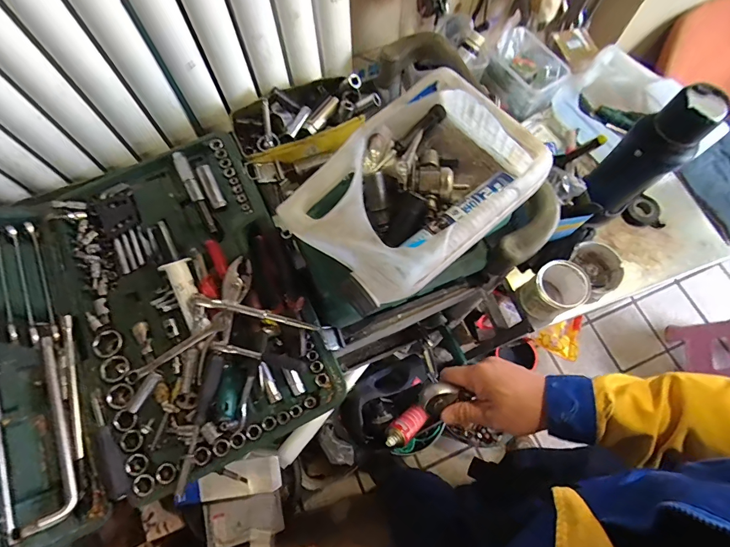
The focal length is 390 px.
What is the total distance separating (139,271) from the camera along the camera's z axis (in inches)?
25.38

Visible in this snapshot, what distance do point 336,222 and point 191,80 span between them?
45.7cm

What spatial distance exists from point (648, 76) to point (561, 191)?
0.408 meters

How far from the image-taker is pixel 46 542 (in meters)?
0.489

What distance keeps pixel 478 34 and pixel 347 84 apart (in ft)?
0.924

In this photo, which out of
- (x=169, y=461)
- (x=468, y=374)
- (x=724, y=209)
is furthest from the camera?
(x=724, y=209)

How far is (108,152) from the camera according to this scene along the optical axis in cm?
76.6

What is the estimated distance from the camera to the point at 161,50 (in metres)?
0.634

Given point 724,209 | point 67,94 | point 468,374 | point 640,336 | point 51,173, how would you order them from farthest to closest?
1. point 640,336
2. point 724,209
3. point 51,173
4. point 67,94
5. point 468,374

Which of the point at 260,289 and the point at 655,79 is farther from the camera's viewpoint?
the point at 655,79

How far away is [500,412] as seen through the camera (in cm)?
42.3

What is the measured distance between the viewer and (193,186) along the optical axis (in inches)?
26.31

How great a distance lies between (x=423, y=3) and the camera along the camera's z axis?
77.3 cm

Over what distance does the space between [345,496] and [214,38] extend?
1.342 meters

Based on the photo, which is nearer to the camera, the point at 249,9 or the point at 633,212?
the point at 249,9

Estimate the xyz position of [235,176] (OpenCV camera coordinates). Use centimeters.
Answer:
(-22.9, -17.3, 68.8)

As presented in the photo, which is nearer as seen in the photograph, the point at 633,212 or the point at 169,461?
the point at 169,461

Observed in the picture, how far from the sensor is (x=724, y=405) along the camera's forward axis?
35.3 centimetres

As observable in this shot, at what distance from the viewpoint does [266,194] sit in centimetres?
70.7

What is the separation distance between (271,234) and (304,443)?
63.9 cm

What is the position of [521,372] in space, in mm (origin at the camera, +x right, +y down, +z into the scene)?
(184, 117, 455)

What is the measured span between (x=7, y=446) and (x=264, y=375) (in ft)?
1.111

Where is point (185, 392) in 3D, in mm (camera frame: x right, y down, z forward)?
(-264, 176, 570)
